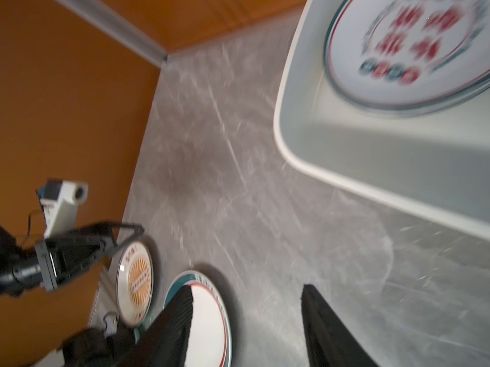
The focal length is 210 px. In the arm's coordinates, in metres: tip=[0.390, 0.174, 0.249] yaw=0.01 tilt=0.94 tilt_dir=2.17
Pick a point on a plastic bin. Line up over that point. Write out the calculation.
Plastic bin: pixel (454, 166)
Spot straight below the gripper: (350, 257)
Error right in the image ≈ 0.118 m
Error up in the image ≈ 0.095 m
Image right, in the arm's axes = (cos(yaw), sin(yaw)) = (cos(0.01), sin(0.01)) = (1.000, 0.010)
Image up, in the arm's axes = (-sin(yaw), cos(yaw)) = (-0.010, 1.000)
Move = error right × image right + error up × image up = 0.118 × (1.000, 0.010) + 0.095 × (-0.010, 1.000) = (0.117, 0.096) m
Target = tip + move = (0.390, 0.174) + (0.117, 0.096) = (0.507, 0.270) m
Distance to move = √(0.117² + 0.096²) = 0.151 m
Lined up to begin with (within 0.02 m)? 0.151 ≥ 0.02, so no
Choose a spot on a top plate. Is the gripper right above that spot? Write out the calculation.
Top plate: pixel (413, 54)
Spot straight below the gripper: (350, 257)
Error right in the image ≈ 0.103 m
Error up in the image ≈ 0.220 m
Image right, in the arm's axes = (cos(yaw), sin(yaw)) = (cos(0.01), sin(0.01)) = (1.000, 0.010)
Image up, in the arm's axes = (-sin(yaw), cos(yaw)) = (-0.010, 1.000)
Move = error right × image right + error up × image up = 0.103 × (1.000, 0.010) + 0.220 × (-0.010, 1.000) = (0.101, 0.221) m
Target = tip + move = (0.390, 0.174) + (0.101, 0.221) = (0.491, 0.395) m
Distance to move = √(0.101² + 0.221²) = 0.243 m
Lined up (within 0.02 m)? 0.243 ≥ 0.02, so no
